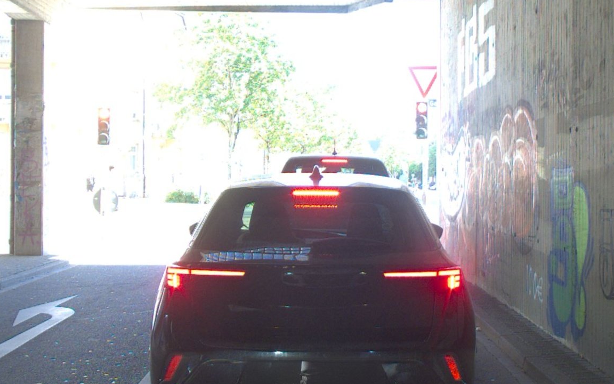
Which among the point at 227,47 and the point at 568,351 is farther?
the point at 227,47

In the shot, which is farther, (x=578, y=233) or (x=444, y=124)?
(x=444, y=124)

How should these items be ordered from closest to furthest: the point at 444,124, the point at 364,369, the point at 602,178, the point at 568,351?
the point at 364,369, the point at 602,178, the point at 568,351, the point at 444,124

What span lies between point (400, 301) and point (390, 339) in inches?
7.5

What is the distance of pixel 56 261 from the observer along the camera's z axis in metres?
14.8

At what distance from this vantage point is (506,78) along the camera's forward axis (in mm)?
10104

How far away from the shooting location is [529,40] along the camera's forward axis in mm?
9017

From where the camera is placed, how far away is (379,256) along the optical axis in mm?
4408

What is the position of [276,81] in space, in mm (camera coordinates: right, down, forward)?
(-2001, -7037, 57782)

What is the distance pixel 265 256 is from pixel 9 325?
5.49 m

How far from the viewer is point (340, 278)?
424 centimetres

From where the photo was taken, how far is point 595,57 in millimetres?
6763

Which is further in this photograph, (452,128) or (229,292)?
(452,128)

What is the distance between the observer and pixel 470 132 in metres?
12.5

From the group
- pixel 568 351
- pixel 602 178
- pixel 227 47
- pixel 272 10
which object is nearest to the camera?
pixel 602 178

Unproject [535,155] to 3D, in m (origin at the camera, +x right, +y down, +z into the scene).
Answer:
(2.37, -0.36, 8.79)

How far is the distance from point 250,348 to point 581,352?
395cm

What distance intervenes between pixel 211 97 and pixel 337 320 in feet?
167

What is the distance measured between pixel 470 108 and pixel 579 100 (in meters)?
5.45

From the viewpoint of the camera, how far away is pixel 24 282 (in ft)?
41.4

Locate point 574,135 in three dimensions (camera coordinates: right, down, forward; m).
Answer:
(2.34, -0.47, 7.41)

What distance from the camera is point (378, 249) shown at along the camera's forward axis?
14.4 feet

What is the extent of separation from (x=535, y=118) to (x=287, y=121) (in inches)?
2058
